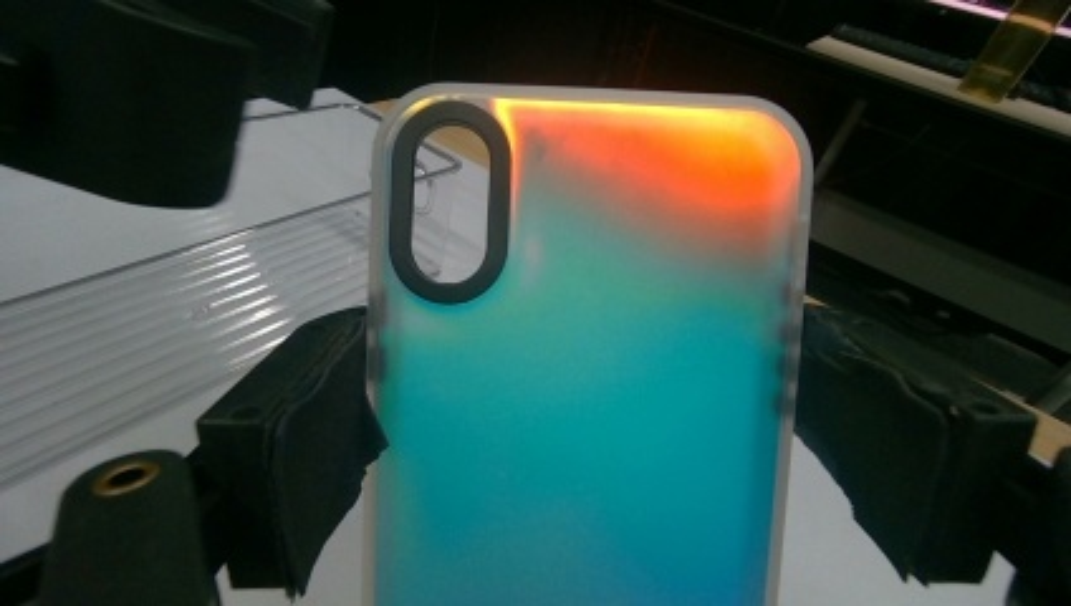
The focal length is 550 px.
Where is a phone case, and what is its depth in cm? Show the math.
Position in the image: (582, 372)
Opposite edges: (371, 343), (795, 358)
Apparent size = √((795 - 371)² + (358 - 343)²) = 424 px
Real size ≈ 6.3 cm
Depth = focal length · real size / apparent size = 550 · 6.3 / 424 = 8.2 cm
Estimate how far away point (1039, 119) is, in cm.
90.8
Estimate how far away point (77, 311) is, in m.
0.257
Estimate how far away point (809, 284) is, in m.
1.877
